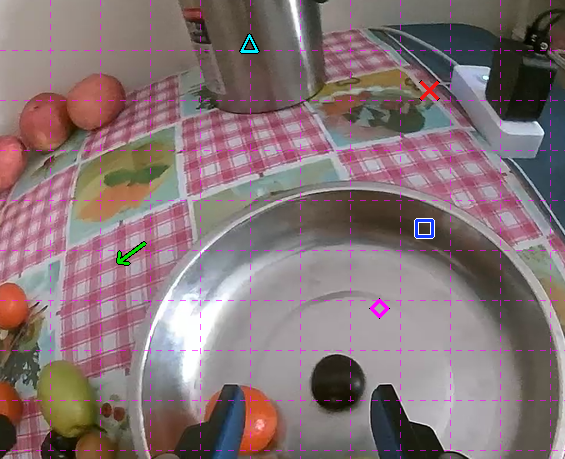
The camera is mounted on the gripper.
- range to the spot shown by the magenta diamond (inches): 8.1
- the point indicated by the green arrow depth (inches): 10.3
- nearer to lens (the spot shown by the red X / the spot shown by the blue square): spot shown by the blue square
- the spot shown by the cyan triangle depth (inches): 11.4
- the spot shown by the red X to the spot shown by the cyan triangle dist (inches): 7.2
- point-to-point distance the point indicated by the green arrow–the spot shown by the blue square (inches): 8.8
